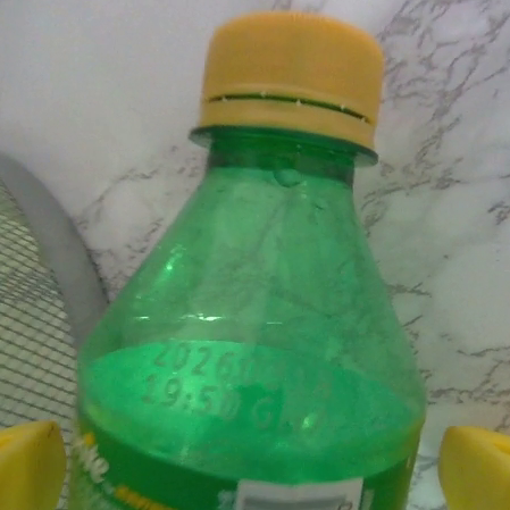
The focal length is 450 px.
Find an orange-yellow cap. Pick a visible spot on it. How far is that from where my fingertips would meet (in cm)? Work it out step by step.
Where the fingertips would meet: pixel (252, 447), depth ≈ 9.3 cm
Orange-yellow cap: pixel (292, 69), depth ≈ 6.4 cm
Forward = object depth - fingertip depth = 6.4 - 9.3 = -2.9 cm
Right of the fingertips ≈ 0.6 cm
Down from the fingertips ≈ -6.5 cm
Distance = √(forward² + right² + down²) = √((-2.9)² + 0.6² + (-6.5)²) = 7.1 cm
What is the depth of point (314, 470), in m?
0.055
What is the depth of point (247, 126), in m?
0.068
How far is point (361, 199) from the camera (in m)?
0.103
